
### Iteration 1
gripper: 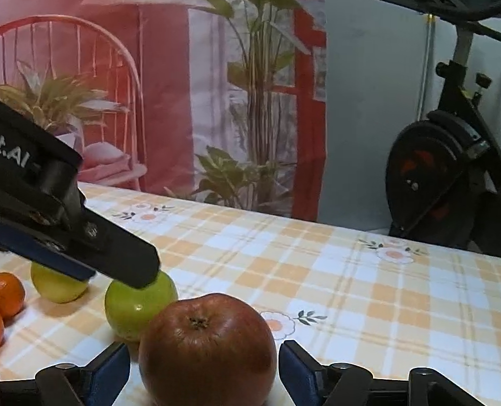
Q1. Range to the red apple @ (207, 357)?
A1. ~5.6 inches

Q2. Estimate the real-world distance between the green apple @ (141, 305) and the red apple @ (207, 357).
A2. ~2.9 inches

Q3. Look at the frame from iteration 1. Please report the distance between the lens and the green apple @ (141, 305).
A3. ~7.8 inches

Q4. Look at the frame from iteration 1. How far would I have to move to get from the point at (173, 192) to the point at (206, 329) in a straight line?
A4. ~28.1 inches


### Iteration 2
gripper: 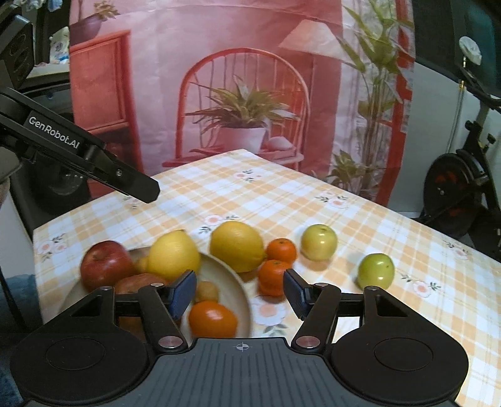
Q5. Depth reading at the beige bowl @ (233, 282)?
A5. ~8.8 inches

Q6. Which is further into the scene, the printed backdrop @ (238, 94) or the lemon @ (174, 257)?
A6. The printed backdrop

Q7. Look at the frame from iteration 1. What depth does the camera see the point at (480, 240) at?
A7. ~40.1 inches


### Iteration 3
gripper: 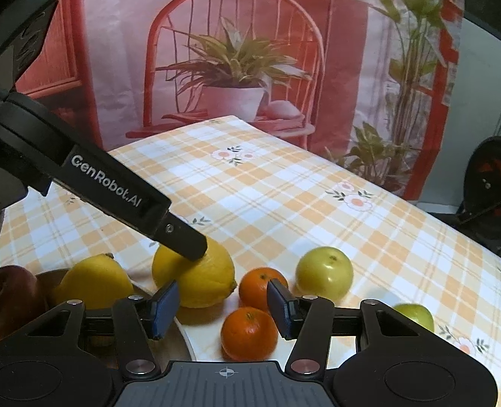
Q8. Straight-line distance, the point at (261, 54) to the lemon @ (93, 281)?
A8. ~22.6 inches


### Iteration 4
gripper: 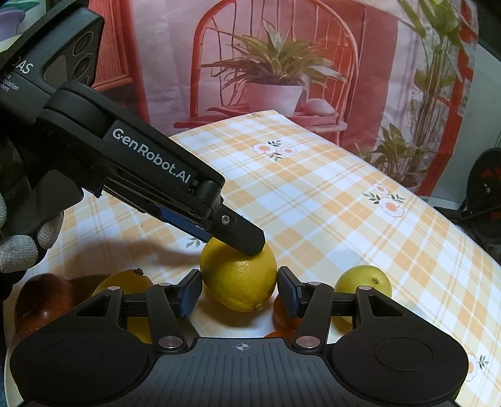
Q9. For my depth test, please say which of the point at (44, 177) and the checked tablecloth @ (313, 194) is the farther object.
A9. The checked tablecloth @ (313, 194)

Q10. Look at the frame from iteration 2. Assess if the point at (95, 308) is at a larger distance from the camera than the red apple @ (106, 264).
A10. No


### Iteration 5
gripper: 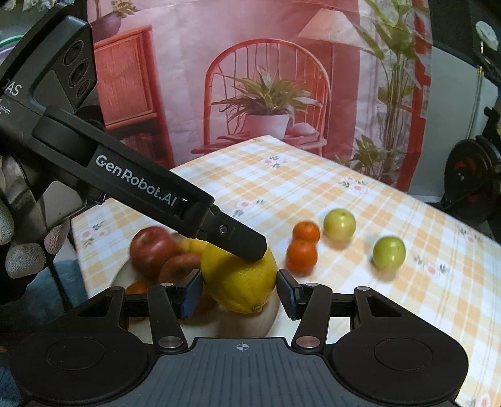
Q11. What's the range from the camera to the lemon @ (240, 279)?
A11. ~5.1 inches

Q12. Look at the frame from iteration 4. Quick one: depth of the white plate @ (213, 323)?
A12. ~6.7 inches

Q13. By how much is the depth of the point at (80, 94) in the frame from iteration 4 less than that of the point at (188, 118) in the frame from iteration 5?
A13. 23.6 inches

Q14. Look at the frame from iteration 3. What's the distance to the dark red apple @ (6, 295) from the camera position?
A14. ~4.8 inches

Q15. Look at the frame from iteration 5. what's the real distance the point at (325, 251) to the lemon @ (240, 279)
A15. ~8.1 inches

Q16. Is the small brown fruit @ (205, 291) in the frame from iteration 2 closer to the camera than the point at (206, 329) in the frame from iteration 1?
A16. No

